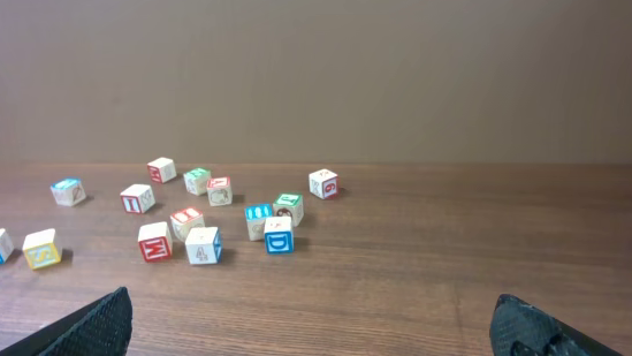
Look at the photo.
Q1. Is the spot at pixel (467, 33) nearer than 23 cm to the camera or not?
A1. no

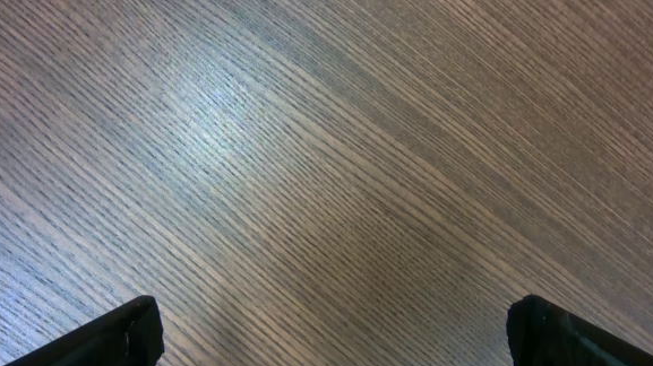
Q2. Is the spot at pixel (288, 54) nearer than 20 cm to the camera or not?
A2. yes

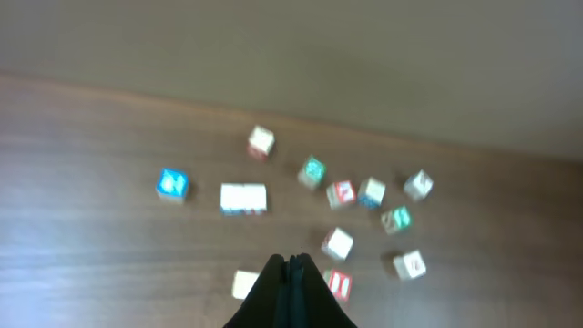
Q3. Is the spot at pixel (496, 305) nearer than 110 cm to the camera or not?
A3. yes

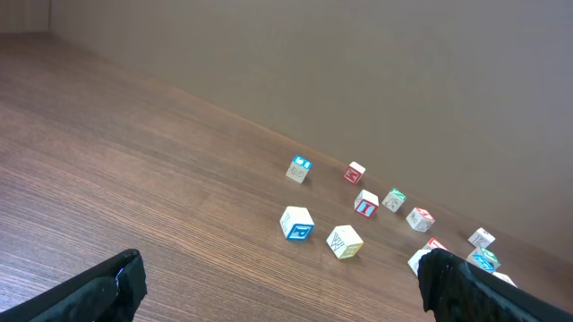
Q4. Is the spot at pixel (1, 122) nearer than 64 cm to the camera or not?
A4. yes

